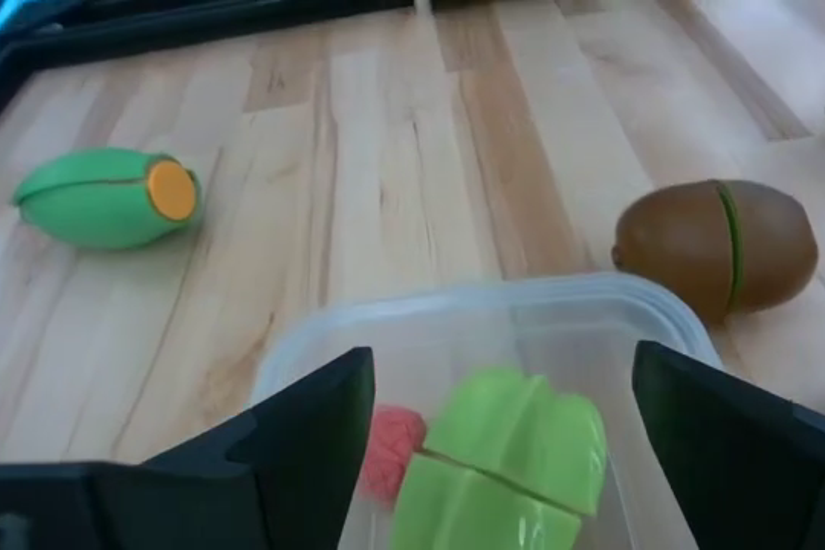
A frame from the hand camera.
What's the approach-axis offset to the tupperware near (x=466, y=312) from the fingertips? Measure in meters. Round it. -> 0.04 meters ahead.
